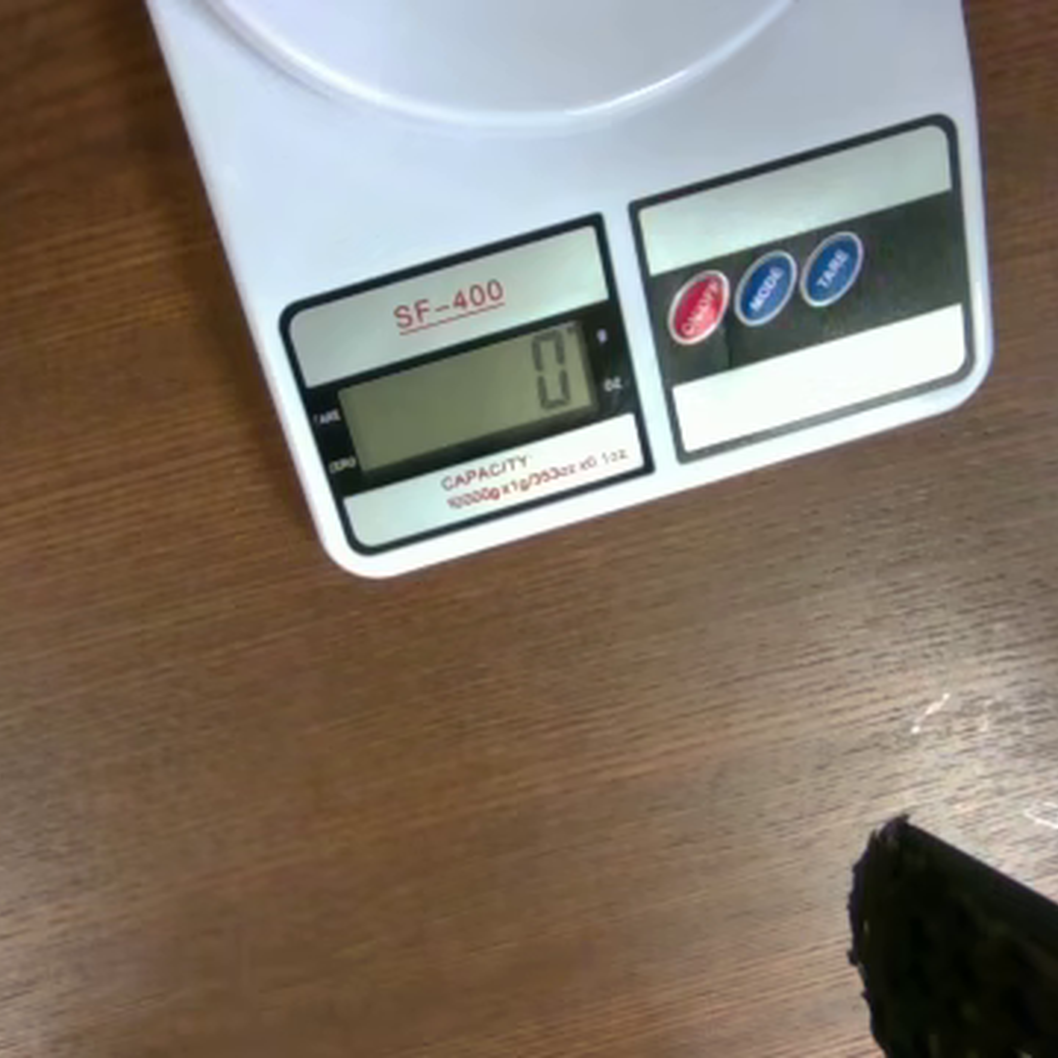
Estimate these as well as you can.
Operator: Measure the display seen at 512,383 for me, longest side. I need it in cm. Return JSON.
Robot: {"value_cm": 5}
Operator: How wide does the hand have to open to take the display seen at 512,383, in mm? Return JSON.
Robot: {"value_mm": 17}
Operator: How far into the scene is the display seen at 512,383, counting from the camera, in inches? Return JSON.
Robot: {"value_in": 8}
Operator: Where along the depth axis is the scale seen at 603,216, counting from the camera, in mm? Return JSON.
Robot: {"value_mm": 191}
